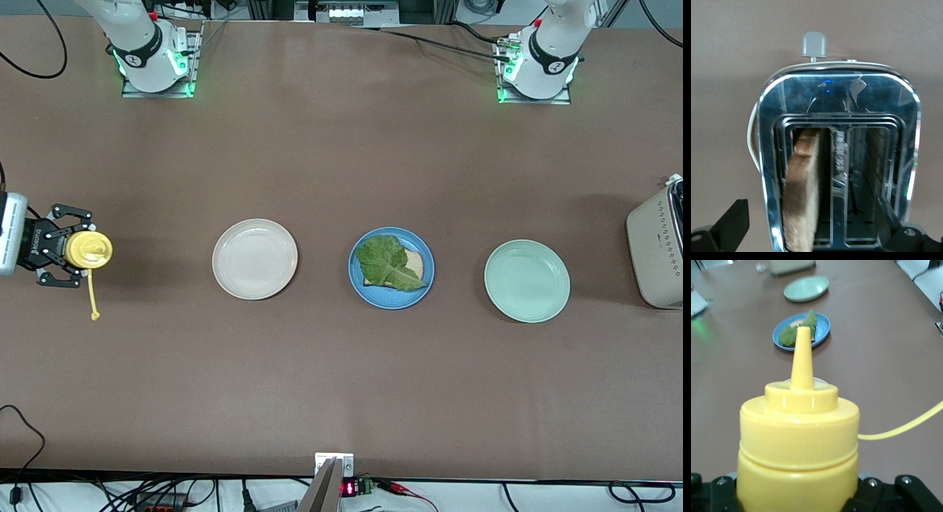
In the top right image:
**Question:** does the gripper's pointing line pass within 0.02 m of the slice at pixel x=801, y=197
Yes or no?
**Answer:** yes

